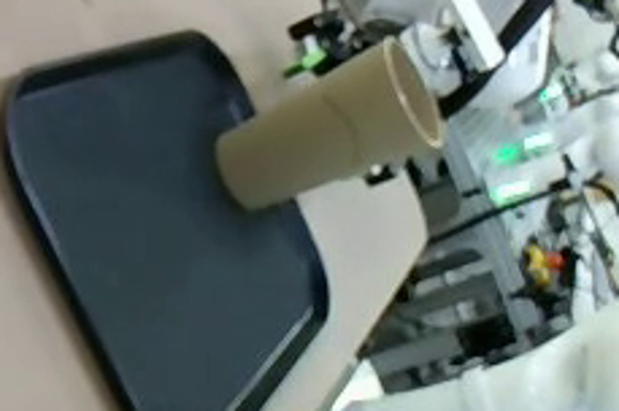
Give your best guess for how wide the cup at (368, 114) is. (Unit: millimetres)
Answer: 73 millimetres
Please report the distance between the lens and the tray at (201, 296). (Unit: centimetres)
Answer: 66.9 centimetres
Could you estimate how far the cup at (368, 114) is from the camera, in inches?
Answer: 27.0 inches
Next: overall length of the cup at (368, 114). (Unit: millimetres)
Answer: 167 millimetres
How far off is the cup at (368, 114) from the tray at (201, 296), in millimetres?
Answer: 173 millimetres
